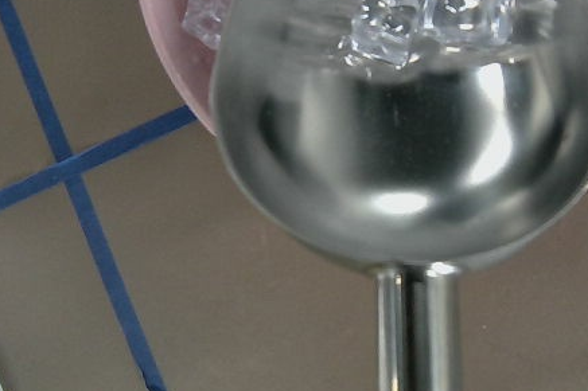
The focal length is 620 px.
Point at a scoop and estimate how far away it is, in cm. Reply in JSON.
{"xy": [419, 179], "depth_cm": 12.6}
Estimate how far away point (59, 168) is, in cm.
31.9
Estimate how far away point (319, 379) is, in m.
0.301
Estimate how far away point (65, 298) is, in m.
0.319
